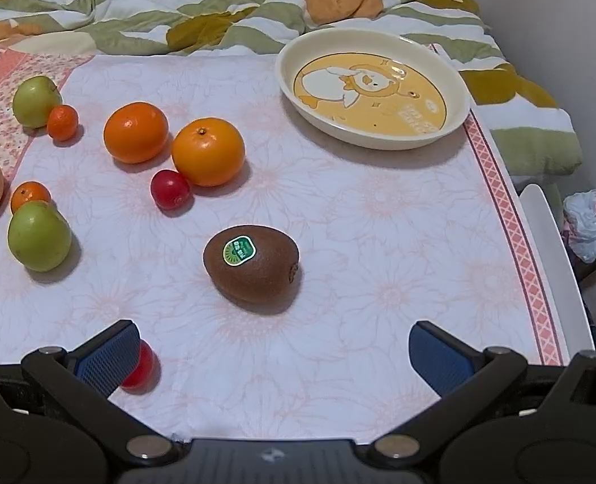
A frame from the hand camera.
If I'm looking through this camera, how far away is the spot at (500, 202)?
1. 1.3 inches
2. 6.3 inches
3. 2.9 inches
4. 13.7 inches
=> 4
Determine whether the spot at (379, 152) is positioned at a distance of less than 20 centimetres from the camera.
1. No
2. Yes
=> 1
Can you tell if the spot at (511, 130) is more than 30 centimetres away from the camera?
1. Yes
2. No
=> 1
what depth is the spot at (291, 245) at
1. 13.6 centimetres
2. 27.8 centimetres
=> 2
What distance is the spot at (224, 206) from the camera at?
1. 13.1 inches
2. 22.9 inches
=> 1
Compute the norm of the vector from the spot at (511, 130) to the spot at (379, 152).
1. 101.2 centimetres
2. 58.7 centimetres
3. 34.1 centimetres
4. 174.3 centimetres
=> 3
